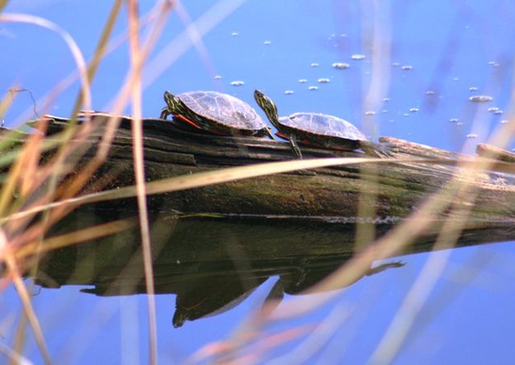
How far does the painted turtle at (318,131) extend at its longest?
0.2 meters.
